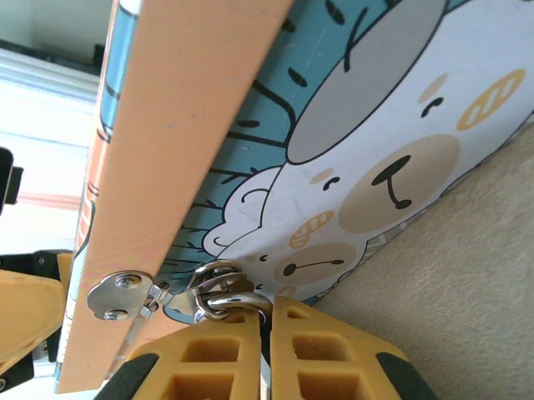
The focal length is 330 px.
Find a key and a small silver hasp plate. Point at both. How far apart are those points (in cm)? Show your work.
Key: pixel (238, 302), depth: about 8.0 cm
Small silver hasp plate: pixel (119, 294), depth: about 7.2 cm
Difference across the image: about 2.6 cm
Depth difference = 8.0 - 7.2 = 0.8 cm
Straight-line distance = sqrt(difference across the image^2 + depth difference^2) = sqrt(2.6^2 + 0.8^2) = 2.7 cm
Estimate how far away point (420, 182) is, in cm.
7.1
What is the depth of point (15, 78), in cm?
62.2
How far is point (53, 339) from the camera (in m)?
0.181
